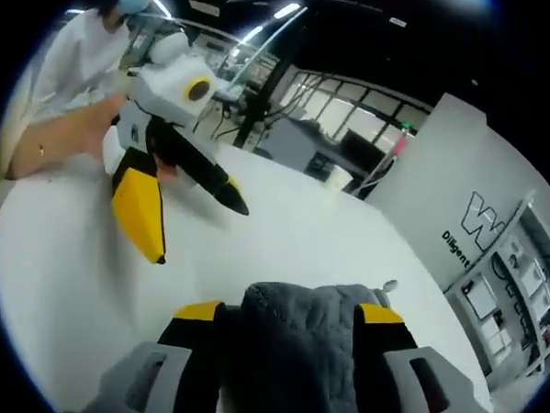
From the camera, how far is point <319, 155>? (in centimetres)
Maybe 209.0 centimetres.
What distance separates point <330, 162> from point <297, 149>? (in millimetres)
That's roughly 414 millimetres.
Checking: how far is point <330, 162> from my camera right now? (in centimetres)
It's 220.8 centimetres away.
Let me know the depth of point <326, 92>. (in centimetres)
That's 455.9 centimetres.
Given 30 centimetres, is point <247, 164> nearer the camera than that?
No.
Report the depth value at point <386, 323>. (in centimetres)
The depth is 7.1 centimetres.
